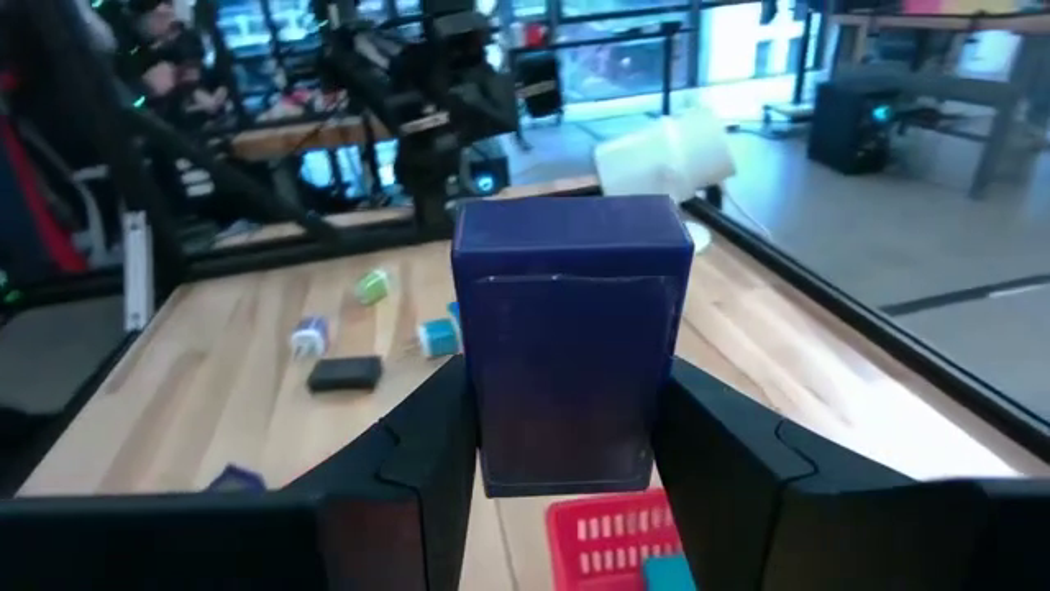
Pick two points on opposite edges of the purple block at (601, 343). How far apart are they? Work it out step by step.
Physical span ≈ 3.5 cm
Edge pixels: (464, 350), (675, 340)
Span in the image = √((675 - 464)² + (350 - 340)²) = 211 px
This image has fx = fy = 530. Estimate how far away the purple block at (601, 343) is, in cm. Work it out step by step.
Distance = focal length × physical span / span in the image = 530 × 3.5 / 211 = 8.8 cm
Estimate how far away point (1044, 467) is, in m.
0.351
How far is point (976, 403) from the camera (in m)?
0.396
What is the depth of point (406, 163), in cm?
71.6
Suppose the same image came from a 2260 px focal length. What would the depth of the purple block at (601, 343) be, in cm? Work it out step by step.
Distance = focal length × physical span / span in the image = 2260 × 3.5 / 211 = 37.5 cm
